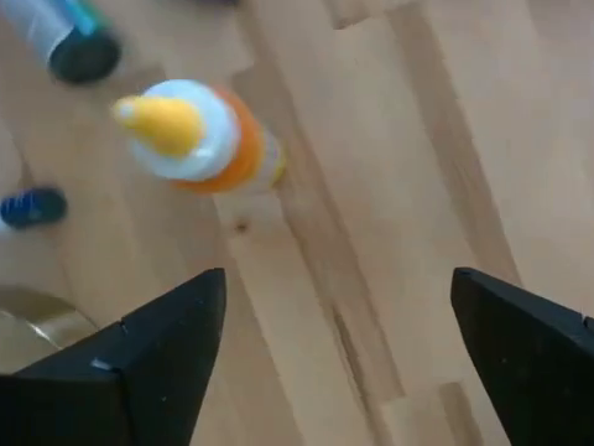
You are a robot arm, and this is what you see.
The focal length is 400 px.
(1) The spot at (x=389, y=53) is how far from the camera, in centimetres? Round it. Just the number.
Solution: 19
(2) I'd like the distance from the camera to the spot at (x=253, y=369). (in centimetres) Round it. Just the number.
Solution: 21
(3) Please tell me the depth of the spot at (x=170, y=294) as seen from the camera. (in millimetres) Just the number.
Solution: 88
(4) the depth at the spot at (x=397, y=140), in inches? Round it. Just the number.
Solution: 8
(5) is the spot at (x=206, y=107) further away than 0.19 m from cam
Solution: No
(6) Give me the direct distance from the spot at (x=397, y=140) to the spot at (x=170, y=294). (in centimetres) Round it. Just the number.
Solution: 14
